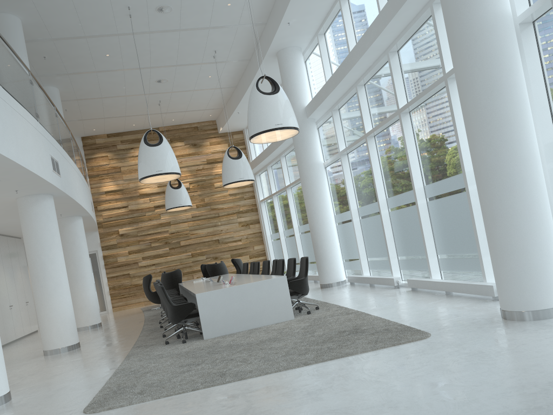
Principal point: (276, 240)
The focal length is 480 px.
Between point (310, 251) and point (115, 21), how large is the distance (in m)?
8.45

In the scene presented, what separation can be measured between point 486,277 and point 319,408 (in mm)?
4230

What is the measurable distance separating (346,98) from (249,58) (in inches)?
170

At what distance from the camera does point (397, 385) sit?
3.68 m

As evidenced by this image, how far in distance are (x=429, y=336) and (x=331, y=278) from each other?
699 cm

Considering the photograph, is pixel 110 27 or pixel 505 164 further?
pixel 110 27

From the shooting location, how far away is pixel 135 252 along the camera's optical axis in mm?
18240

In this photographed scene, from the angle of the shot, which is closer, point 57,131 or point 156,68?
point 57,131

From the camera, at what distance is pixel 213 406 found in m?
4.03

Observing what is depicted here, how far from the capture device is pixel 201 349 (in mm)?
6689

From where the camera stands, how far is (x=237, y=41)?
41.0ft

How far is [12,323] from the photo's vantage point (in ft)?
44.2

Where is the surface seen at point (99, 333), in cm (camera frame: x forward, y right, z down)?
(1154, -428, 223)

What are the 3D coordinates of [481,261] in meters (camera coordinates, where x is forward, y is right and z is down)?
(6.78, 2.90, 0.30)

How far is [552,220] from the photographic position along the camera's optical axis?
497 centimetres

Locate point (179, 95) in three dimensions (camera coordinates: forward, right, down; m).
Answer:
(15.62, -3.16, -4.74)

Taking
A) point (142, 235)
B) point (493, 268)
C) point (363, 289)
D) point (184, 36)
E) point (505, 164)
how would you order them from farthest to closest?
point (142, 235) → point (184, 36) → point (363, 289) → point (493, 268) → point (505, 164)

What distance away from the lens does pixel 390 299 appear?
26.7ft

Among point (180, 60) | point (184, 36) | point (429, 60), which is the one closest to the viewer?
point (429, 60)

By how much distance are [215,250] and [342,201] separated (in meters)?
7.85

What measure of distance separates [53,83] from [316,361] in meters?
11.7

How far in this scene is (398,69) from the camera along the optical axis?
8.38m

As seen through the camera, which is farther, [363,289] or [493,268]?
[363,289]
